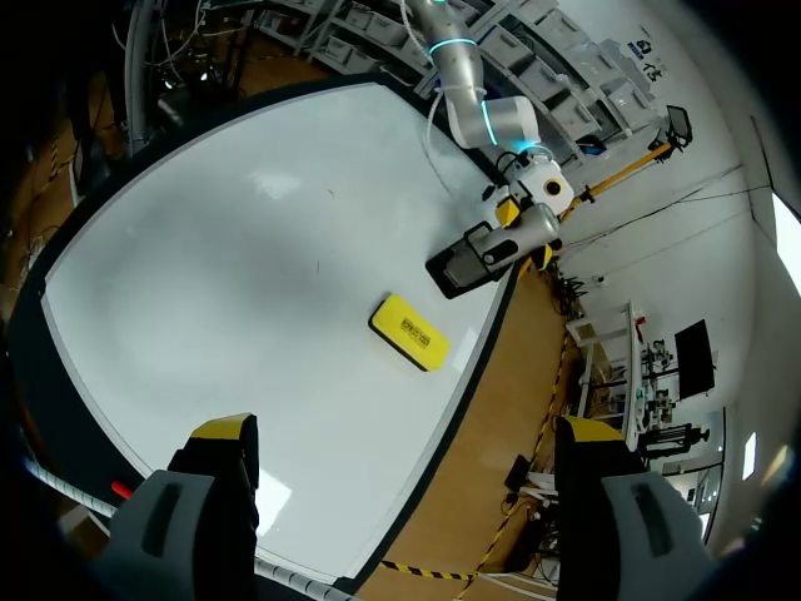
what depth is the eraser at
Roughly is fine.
335 millimeters
